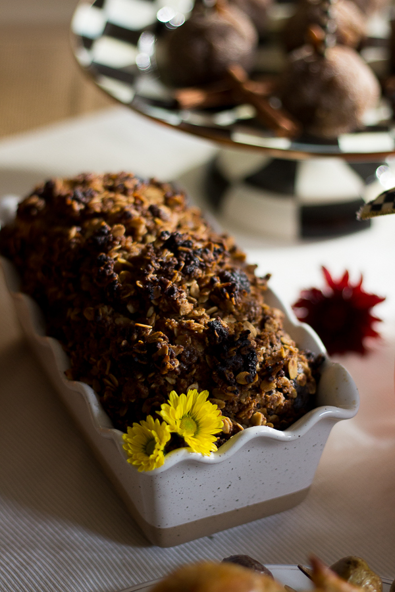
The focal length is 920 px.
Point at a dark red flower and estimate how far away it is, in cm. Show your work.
Pixel: (339, 314)
Edges: (302, 290), (376, 337)
Apparent size = √((376 - 302)² + (337 - 290)²) = 88 px
Physical size ≈ 6.3 cm
Depth = focal length · physical size / apparent size = 920 · 6.3 / 88 = 65.9 cm
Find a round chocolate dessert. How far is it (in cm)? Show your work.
Pixel: (328, 90)
Edges: (282, 75), (374, 104)
Apparent size = √((374 - 282)² + (104 - 75)²) = 96 px
Physical size ≈ 7.7 cm
Depth = focal length · physical size / apparent size = 920 · 7.7 / 96 = 73.8 cm
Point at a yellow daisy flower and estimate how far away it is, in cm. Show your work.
Pixel: (193, 419)
Edges: (171, 391), (216, 449)
Apparent size = √((216 - 171)² + (449 - 391)²) = 73 px
Physical size ≈ 4.1 cm
Depth = focal length · physical size / apparent size = 920 · 4.1 / 73 = 51.7 cm
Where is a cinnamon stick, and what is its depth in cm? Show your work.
Pixel: (263, 105)
Edges: (228, 68), (293, 136)
Apparent size = √((293 - 228)² + (136 - 68)²) = 94 px
Physical size ≈ 7.6 cm
Depth = focal length · physical size / apparent size = 920 · 7.6 / 94 = 74.4 cm
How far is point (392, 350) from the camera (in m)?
0.67
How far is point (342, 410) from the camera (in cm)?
52.4
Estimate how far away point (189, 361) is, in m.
0.54
